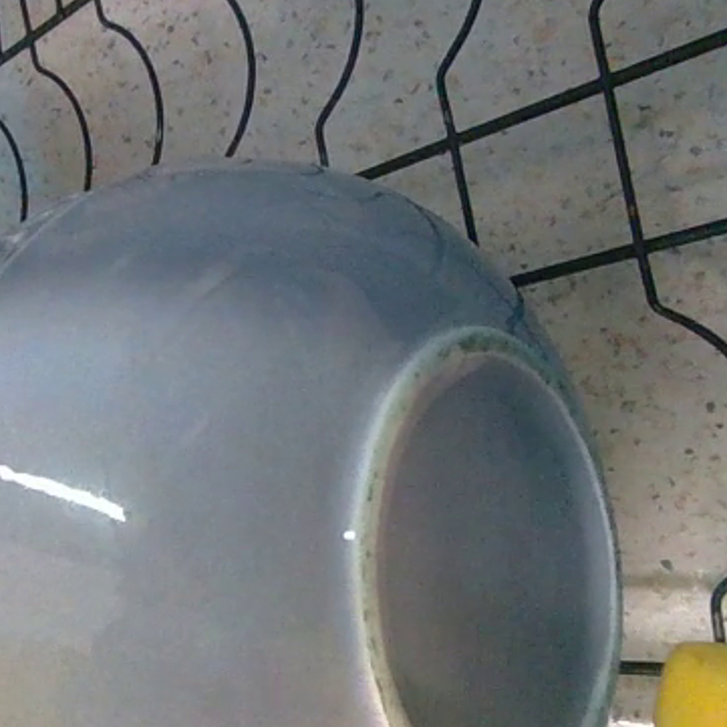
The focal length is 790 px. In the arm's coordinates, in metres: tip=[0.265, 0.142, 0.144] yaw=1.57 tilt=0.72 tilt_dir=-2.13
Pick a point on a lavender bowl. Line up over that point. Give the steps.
Lavender bowl: at (194, 546)
Spot straight below the gripper: (268, 685)
Offset right in the picture ≈ -0.001 m
Offset up in the picture ≈ 0.020 m
Picture right, in the arm's axes = (cos(yaw), sin(yaw)) = (cos(1.57), sin(1.57)) = (0.001, 1.000)
Picture up, in the arm's axes = (-sin(yaw), cos(yaw)) = (-1.000, 0.001)
Move = offset right * picture right + offset up * picture up = -0.001 * (0.001, 1.000) + 0.020 * (-1.000, 0.001) = (-0.020, -0.001) m
Target = tip + move = (0.265, 0.142) + (-0.020, -0.001) = (0.245, 0.141) m
Distance to move = sqrt((-0.020)^2 + (-0.001)^2) = 0.02002 m
Lined up before moving (within 0.02 m)? 0.02002 >= 0.02, so no
